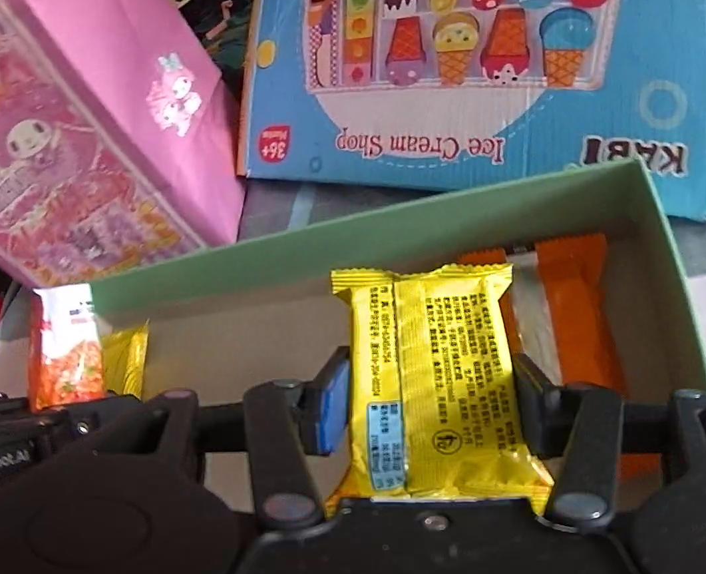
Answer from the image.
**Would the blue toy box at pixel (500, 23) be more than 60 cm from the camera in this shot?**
no

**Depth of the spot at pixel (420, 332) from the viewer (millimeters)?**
137 mm

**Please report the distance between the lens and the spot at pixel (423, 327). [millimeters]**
137 mm

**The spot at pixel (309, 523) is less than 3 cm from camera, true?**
no

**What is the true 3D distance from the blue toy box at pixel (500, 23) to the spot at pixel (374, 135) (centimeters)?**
10.2 cm

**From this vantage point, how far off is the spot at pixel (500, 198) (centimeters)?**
20.9 cm

